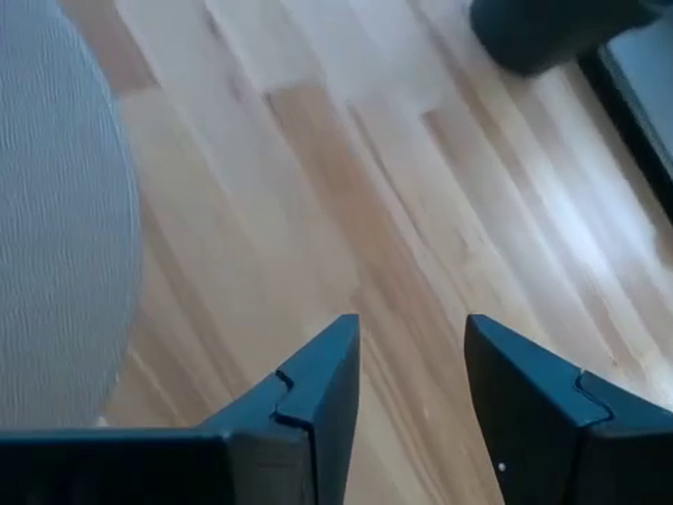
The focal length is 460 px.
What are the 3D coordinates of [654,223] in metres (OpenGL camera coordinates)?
(0.255, 0.023, -0.344)

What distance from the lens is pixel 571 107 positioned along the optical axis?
13.58 inches

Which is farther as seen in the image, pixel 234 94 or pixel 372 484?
pixel 234 94

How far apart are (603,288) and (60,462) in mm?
341

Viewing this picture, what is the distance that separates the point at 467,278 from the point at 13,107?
0.239 metres

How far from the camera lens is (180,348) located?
205 millimetres

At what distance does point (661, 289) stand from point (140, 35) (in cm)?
38.4

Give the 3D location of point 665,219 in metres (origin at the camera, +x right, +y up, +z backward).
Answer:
(0.270, 0.027, -0.350)

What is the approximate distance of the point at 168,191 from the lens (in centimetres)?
22.1

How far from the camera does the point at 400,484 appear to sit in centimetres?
22.1

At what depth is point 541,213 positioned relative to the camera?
11.92 inches

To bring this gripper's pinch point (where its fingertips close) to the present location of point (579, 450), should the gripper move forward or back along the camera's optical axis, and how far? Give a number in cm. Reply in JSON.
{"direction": "back", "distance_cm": 5.1}

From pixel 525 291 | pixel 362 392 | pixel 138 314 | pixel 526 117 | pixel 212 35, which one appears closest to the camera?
pixel 138 314

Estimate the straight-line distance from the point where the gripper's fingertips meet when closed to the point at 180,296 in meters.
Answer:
0.136

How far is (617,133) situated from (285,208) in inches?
11.58

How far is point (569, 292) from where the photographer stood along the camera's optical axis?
0.960ft

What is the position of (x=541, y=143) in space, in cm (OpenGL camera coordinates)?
(15.0, 8.0, -32.1)

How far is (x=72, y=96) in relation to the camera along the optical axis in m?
0.218

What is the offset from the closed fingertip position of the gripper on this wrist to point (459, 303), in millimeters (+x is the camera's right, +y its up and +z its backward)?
(52, -11, -153)

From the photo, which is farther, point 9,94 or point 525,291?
point 525,291

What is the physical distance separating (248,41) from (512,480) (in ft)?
0.831

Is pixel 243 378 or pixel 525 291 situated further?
pixel 525 291

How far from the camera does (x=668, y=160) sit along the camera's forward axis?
354 millimetres

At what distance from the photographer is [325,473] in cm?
6.7

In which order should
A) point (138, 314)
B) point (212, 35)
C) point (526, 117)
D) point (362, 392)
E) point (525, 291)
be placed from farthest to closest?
point (526, 117) → point (525, 291) → point (212, 35) → point (362, 392) → point (138, 314)

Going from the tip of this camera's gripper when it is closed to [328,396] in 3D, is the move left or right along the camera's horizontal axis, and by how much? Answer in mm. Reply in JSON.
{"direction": "left", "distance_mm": 21}

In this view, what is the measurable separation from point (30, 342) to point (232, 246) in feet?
0.289
